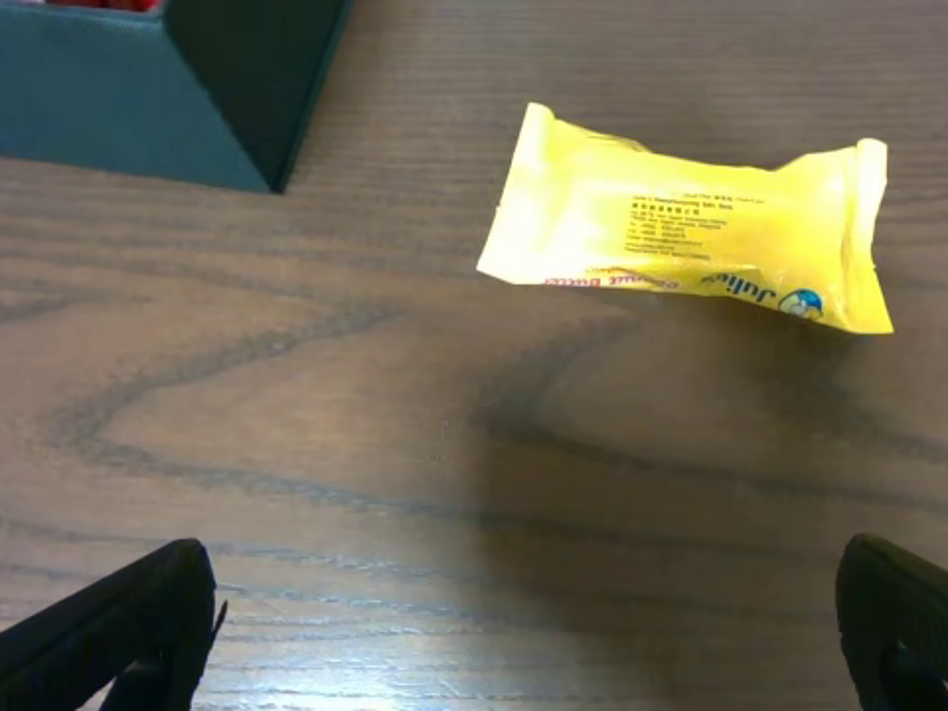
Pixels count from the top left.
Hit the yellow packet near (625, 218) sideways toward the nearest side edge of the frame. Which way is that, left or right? Right
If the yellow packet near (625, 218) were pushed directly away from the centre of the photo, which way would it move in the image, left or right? Right
